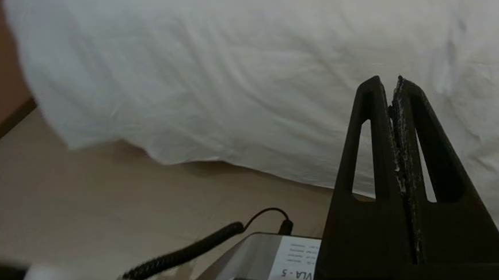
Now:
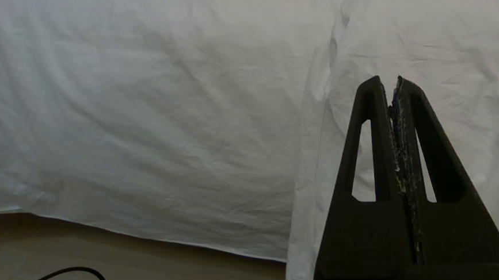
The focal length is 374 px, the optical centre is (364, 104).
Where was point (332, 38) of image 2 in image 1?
[449, 40]
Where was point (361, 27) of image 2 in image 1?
[476, 35]
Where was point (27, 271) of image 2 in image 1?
[228, 198]
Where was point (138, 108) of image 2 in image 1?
[294, 96]
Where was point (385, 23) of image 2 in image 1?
out of view
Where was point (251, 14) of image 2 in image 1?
[375, 16]
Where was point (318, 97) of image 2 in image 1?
[439, 90]
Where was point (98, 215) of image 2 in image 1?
[271, 167]
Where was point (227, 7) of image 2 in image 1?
[354, 10]
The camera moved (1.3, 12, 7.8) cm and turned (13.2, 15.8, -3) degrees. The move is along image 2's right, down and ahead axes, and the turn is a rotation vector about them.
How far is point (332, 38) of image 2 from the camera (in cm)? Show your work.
In image 1: (449, 40)
Lens distortion: small
With the camera's turn undone = (449, 40) rotated by (-13.2, -15.8, 3) degrees = (345, 129)
Shift in y = 129 − 38 = 91 px
Pixels from centre = 129 − 104 = 25 px
Depth = (focal length × move down − pixels from centre × move ahead) ÷ shift = (374 × 12 − 25 × 7.8) ÷ 91 = (4488 − 195) ÷ 91 = 4293 ÷ 91 = 47.2 cm
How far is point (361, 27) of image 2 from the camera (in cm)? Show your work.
In image 1: (476, 35)
Lens distortion: small
With the camera's turn undone = (476, 35) rotated by (-13.2, -15.8, 3) degrees = (370, 126)
Shift in y = 126 − 27 = 99 px
Pixels from centre = 126 − 104 = 22 px
Depth = (focal length × move down − pixels from centre × move ahead) ÷ shift = (374 × 12 − 22 × 7.8) ÷ 99 = (4488 − 171.6) ÷ 99 = 4316.4 ÷ 99 = 43.6 cm
